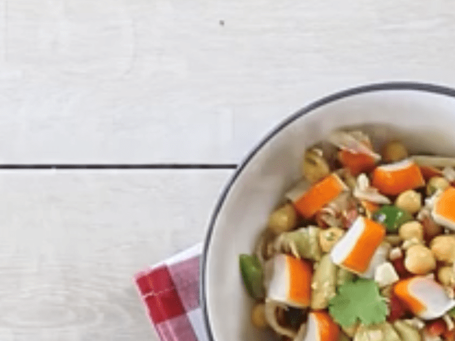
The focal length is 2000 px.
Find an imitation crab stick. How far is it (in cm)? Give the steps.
Location: (424, 297)
Edges: (394, 284), (451, 308)
Apparent size = √((451 - 394)² + (308 - 284)²) = 62 px
Real size ≈ 2.4 cm
Distance = focal length · real size / apparent size = 2000 · 2.4 / 62 = 77.4 cm
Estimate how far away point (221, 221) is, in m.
0.795
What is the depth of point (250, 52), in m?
0.870
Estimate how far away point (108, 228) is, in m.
0.864
